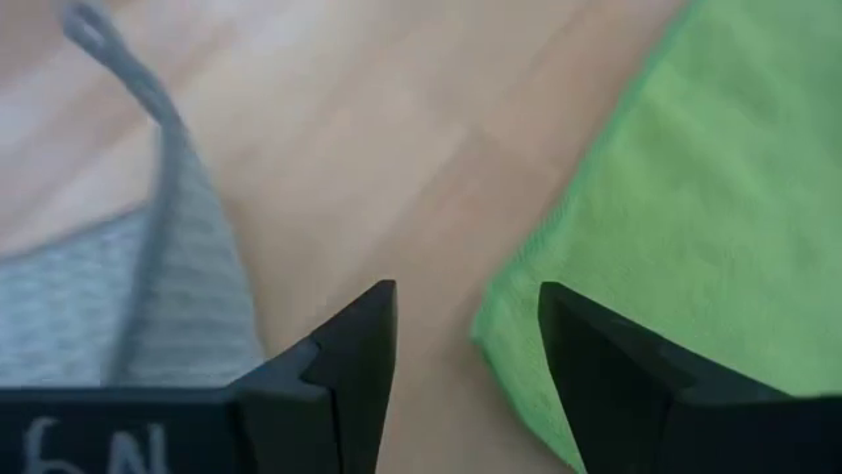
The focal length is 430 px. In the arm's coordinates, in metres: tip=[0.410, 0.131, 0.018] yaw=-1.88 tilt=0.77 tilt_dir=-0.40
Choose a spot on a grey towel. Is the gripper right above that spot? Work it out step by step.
Grey towel: pixel (119, 303)
Where the gripper would land: (446, 332)
Gap right in the image ≈ -0.098 m
Gap up in the image ≈ 0.005 m
Image right, in the arm's axes = (cos(yaw), sin(yaw)) = (cos(-1.88), sin(-1.88)) = (-0.304, -0.953)
Image up, in the arm's axes = (-sin(yaw), cos(yaw)) = (0.953, -0.304)
Move = gap right × image right + gap up × image up = -0.098 × (-0.304, -0.953) + 0.005 × (0.953, -0.304) = (0.035, 0.092) m
Target = tip + move = (0.410, 0.131) + (0.035, 0.092) = (0.445, 0.223) m
Length of the move = √(0.035² + 0.092²) = 0.098 m
Lined up (within 0.02 m)? 0.098 ≥ 0.02, so no
